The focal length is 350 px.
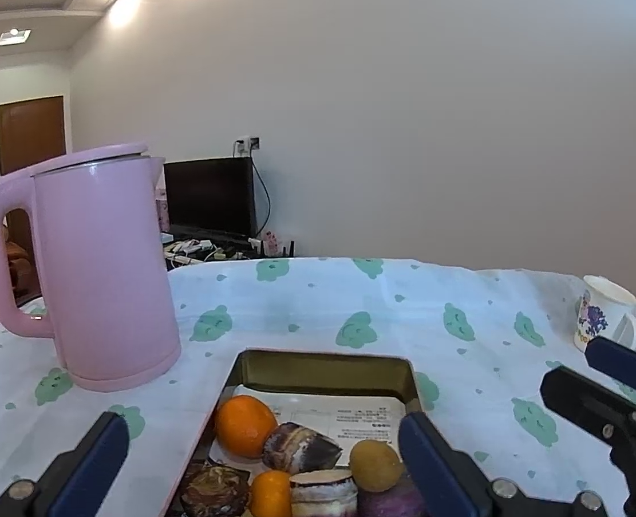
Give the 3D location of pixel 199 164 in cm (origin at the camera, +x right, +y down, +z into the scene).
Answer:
(-66.8, -56.9, 192.1)

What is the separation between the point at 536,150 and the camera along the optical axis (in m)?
1.127

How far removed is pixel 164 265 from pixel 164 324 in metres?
0.061

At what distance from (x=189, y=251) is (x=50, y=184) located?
1.735 metres

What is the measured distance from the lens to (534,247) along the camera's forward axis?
1208mm

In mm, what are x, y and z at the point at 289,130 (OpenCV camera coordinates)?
(-124, -660, 1717)

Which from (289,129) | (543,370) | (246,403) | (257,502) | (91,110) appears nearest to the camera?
(257,502)

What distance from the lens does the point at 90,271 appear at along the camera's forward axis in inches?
10.05

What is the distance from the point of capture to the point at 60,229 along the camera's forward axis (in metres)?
0.238

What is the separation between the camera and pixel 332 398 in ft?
0.953

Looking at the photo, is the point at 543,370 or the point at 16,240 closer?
the point at 543,370

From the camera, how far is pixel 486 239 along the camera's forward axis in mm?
1318

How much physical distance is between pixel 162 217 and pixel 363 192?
1458mm

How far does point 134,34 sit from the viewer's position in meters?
2.226

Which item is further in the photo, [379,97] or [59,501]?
[379,97]

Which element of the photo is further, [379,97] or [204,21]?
[204,21]

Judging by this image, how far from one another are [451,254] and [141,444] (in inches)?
55.08

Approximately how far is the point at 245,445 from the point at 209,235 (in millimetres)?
1926

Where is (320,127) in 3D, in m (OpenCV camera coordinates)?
(0.031, -0.637, 1.618)

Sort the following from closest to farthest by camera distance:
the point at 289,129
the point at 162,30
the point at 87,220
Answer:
the point at 87,220 < the point at 289,129 < the point at 162,30

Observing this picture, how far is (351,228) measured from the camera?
1.654 metres

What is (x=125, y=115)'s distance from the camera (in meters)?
2.493

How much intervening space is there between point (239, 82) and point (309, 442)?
6.621ft
